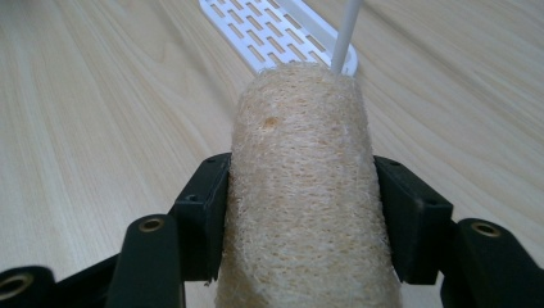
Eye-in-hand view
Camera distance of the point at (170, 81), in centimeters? Close to 20.5 centimeters.
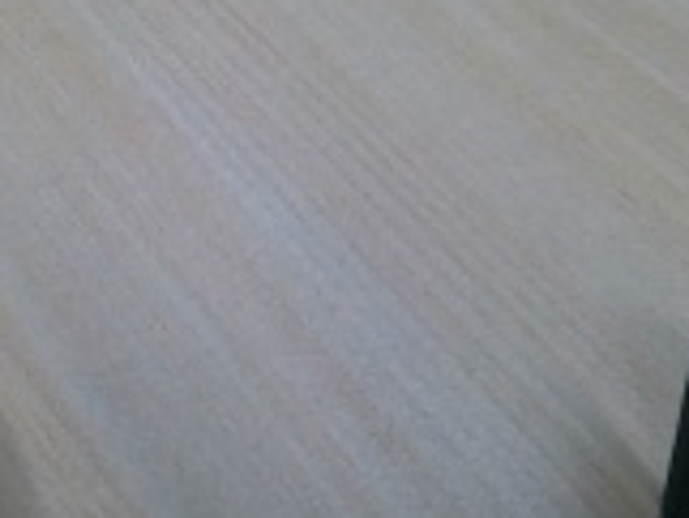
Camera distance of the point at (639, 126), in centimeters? Close to 13.6 centimeters.
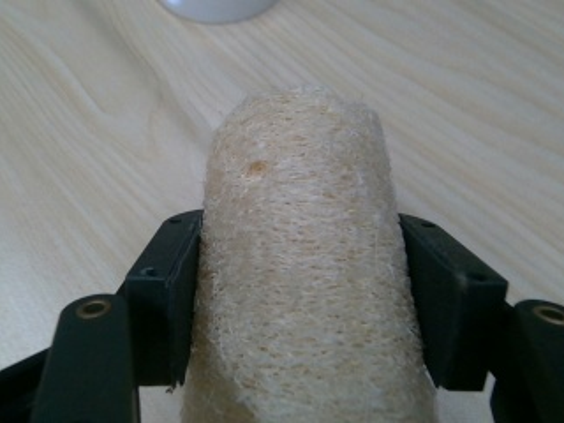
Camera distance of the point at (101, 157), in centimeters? Close to 14.7 centimeters.
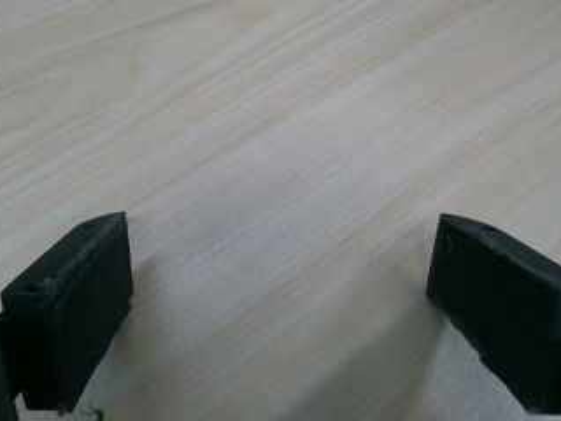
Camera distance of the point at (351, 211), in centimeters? Close to 12.3 centimeters.
